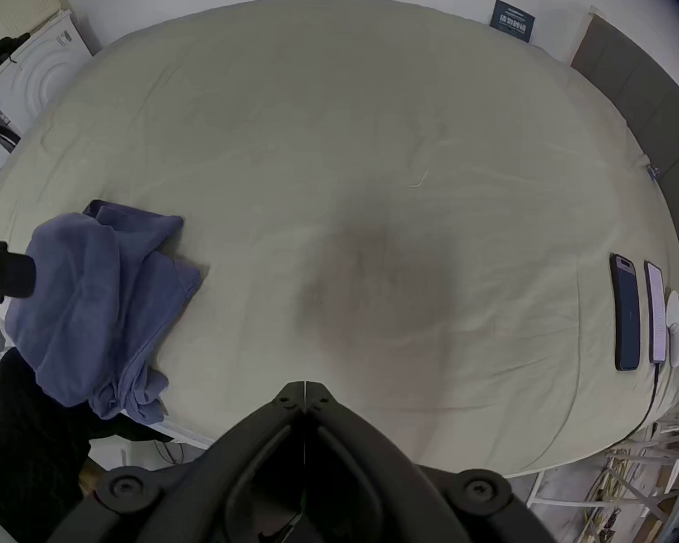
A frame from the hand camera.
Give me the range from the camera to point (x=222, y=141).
Roughly 24.2 centimetres.
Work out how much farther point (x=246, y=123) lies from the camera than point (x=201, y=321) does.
Depth difference is 6.9 centimetres.
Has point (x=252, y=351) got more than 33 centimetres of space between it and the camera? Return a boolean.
false
